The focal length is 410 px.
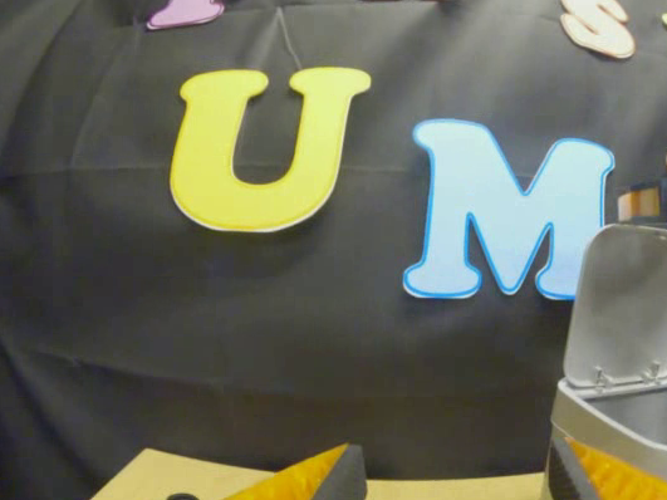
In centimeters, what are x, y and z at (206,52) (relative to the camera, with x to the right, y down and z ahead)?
(-27.4, -42.8, 67.3)

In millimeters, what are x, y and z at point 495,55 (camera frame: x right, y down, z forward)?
(275, -428, 638)

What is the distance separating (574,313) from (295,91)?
587 mm

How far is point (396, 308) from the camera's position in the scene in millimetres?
634

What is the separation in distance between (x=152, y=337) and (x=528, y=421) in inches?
27.21

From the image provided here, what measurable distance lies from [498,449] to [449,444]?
9.7cm

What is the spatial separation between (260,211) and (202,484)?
0.542 metres

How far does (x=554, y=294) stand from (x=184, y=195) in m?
0.658

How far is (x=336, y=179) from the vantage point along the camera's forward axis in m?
0.642

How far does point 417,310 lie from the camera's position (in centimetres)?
63.2

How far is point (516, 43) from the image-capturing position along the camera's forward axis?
24.96 inches

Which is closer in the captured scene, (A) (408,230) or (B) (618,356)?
(B) (618,356)

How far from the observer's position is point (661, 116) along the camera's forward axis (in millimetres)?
605

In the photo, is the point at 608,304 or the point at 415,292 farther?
the point at 415,292

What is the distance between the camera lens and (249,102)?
0.658 meters

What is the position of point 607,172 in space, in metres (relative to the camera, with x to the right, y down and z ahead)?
(0.490, -0.177, 0.603)

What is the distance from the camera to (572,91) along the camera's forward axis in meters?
0.620

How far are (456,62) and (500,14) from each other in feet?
0.622

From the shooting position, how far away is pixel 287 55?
0.661 m

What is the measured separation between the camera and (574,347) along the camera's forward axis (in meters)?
0.362
